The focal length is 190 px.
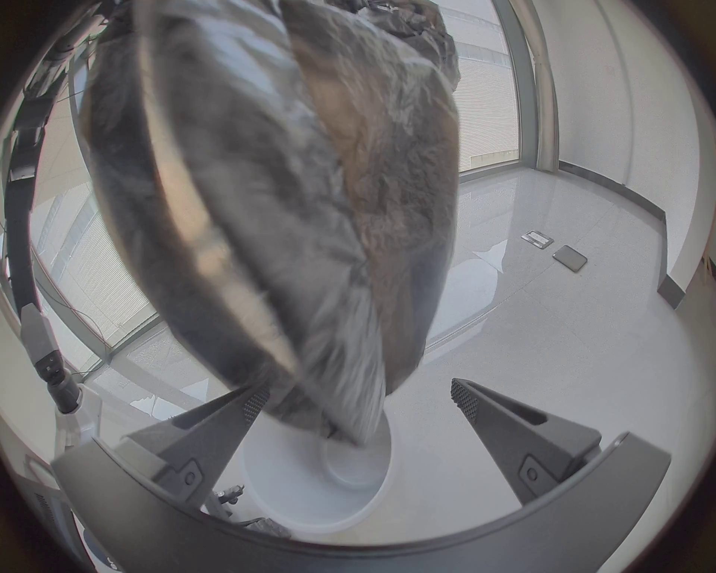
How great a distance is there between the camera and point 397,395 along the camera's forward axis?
0.409 m

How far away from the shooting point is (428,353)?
0.461m

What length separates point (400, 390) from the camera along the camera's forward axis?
0.415 m

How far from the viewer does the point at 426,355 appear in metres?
0.459
